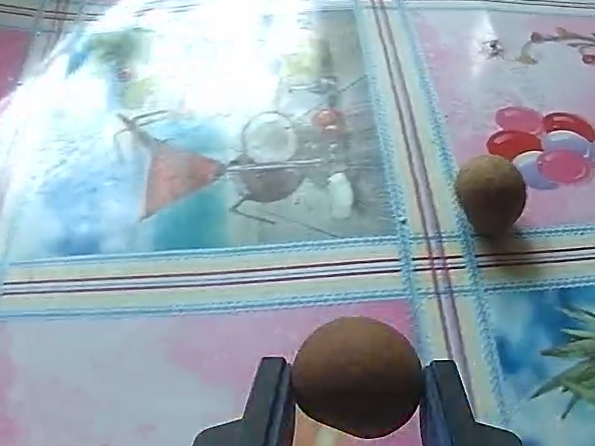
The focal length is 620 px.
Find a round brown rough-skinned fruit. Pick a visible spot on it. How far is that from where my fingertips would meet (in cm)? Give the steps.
Where the fingertips would meet: pixel (353, 395), depth ≈ 13.1 cm
Round brown rough-skinned fruit: pixel (358, 389), depth ≈ 11.0 cm
Forward = object depth - fingertip depth = 11.0 - 13.1 = -2.1 cm
Right of the fingertips ≈ 0.1 cm
Down from the fingertips ≈ -0.6 cm
Total distance = sqrt(forward^2 + right^2 + down^2) = sqrt((-2.1)^2 + 0.1^2 + (-0.6)^2) = 2.2 cm
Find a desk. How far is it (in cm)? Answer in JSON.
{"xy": [182, 62], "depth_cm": 23.8}
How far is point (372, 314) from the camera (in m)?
0.17
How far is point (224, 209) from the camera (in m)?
0.20
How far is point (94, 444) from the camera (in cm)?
14.9
